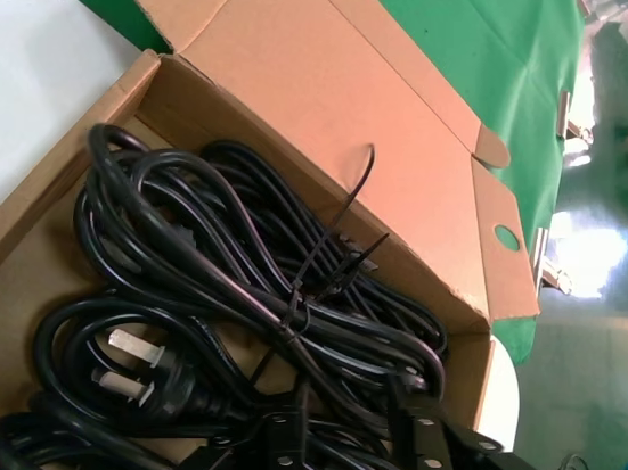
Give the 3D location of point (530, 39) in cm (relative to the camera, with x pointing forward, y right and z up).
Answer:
(51.6, 25.8, 23.4)

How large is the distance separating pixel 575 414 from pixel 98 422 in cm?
244.1

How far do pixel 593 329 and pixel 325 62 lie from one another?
8.496 ft

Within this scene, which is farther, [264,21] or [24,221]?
[264,21]

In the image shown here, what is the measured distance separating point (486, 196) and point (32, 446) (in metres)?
0.329

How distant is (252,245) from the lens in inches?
7.65

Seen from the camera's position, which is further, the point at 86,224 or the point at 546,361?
the point at 546,361

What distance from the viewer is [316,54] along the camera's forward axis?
271 millimetres

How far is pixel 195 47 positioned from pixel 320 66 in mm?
93

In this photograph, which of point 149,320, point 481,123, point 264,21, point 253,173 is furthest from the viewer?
point 481,123

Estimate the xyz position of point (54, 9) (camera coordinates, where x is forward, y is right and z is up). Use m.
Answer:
(0.209, -0.123, 0.107)

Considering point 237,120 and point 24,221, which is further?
point 237,120

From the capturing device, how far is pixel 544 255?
45.3 centimetres

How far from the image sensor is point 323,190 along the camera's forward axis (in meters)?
0.227

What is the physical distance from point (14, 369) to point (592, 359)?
2659 mm

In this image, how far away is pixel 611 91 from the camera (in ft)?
9.775

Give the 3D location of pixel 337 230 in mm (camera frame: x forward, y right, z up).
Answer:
(242, 13, 3)

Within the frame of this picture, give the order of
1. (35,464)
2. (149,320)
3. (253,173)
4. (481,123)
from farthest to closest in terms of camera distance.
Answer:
1. (481,123)
2. (253,173)
3. (149,320)
4. (35,464)

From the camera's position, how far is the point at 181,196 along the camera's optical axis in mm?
173

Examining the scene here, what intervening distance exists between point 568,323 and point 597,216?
77.0 cm

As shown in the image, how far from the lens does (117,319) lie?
0.184m

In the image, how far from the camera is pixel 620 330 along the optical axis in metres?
2.497

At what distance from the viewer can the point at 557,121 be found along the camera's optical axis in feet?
1.729
